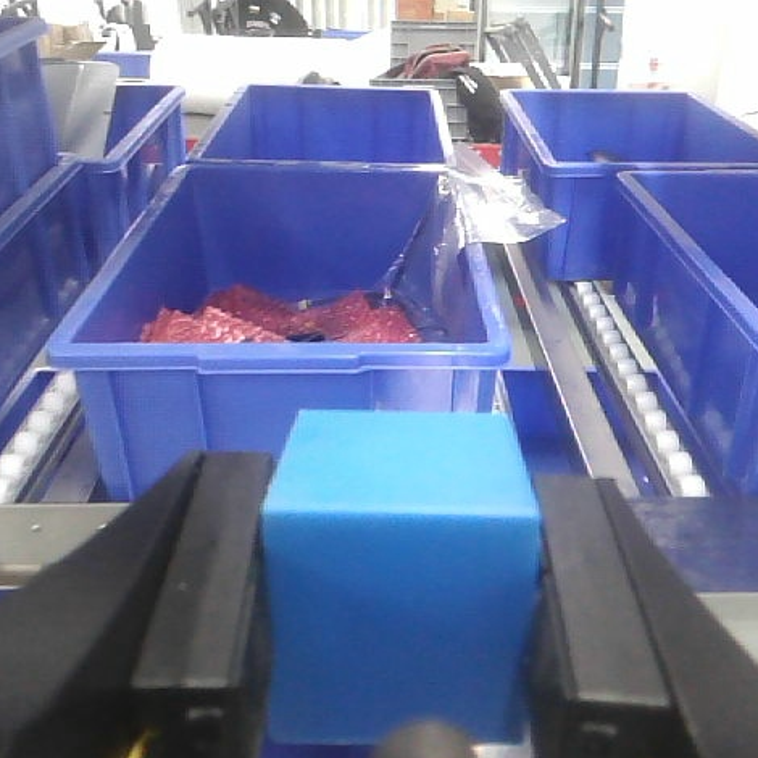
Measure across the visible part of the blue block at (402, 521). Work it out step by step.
Physical size ≈ 4.3 cm
Opposite edges: (402, 412), (402, 721)
Size in the image = 721 − 412 = 309 px
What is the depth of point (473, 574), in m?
0.099
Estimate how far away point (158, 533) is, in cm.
9.3
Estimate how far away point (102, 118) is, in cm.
120.7
